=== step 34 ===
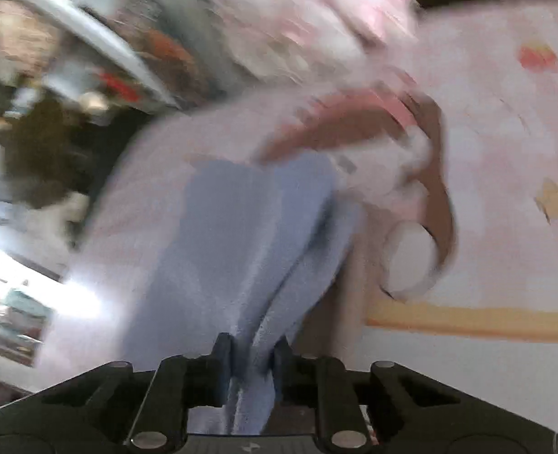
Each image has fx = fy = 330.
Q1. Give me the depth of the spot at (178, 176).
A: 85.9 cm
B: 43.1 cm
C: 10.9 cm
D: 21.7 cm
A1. B

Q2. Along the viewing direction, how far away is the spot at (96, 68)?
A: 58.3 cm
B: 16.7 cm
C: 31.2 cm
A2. A

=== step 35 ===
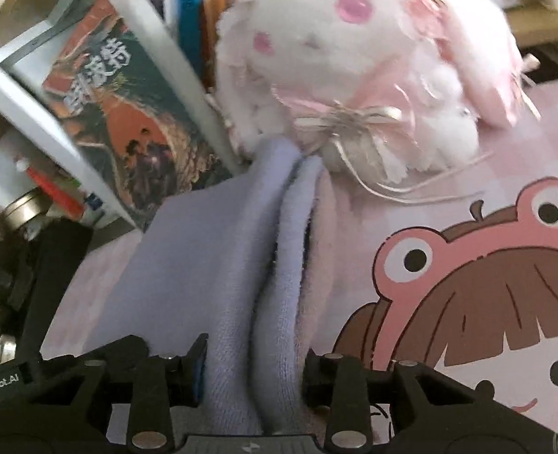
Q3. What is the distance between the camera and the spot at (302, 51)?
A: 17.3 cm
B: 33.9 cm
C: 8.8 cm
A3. A

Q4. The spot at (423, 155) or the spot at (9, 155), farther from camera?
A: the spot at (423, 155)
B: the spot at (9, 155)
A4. B

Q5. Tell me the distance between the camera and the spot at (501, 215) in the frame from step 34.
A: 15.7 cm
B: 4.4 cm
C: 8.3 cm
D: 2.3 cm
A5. A

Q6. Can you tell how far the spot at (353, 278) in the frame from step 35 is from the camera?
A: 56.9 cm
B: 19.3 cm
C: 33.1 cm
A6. B

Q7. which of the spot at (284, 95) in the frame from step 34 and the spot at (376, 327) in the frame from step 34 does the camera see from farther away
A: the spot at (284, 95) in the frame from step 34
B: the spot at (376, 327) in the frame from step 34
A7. A

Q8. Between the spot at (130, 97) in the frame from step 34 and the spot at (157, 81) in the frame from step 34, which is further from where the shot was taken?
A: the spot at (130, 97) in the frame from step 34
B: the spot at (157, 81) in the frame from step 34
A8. A

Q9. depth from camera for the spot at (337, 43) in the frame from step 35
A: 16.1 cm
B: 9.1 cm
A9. A

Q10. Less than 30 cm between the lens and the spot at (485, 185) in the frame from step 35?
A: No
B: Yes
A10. B

